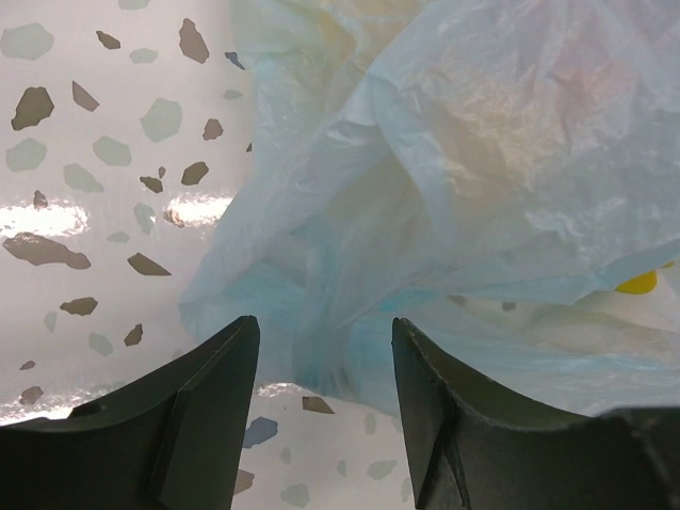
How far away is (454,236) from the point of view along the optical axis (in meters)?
0.197

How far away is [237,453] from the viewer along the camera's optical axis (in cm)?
12.0

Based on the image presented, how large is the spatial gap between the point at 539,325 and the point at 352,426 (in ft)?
0.395

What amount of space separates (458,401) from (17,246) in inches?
7.21

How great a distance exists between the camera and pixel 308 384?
0.208 m

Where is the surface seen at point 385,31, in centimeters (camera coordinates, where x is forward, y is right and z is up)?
(21.2, 2.3, 11.4)

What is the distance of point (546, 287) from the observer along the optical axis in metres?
0.212

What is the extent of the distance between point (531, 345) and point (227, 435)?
0.614 ft

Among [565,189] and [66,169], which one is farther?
[565,189]

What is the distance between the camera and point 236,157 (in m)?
0.201

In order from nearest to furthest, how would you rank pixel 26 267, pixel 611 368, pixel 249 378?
pixel 249 378 → pixel 26 267 → pixel 611 368

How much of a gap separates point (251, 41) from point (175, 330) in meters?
0.143

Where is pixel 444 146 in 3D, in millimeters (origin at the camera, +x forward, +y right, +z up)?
(193, 49, 50)

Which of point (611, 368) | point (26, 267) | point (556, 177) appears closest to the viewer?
point (26, 267)

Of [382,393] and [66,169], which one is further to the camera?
[382,393]

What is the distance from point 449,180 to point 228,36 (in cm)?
12.7

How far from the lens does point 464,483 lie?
2.53 inches

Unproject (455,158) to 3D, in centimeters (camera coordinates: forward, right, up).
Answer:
(19.3, 5.4, 4.5)

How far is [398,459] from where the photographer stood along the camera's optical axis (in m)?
0.223

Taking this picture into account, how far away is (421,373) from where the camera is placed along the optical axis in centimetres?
9.6

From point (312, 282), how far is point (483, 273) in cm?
8.4

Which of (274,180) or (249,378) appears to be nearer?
(249,378)

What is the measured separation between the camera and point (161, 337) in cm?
18.7
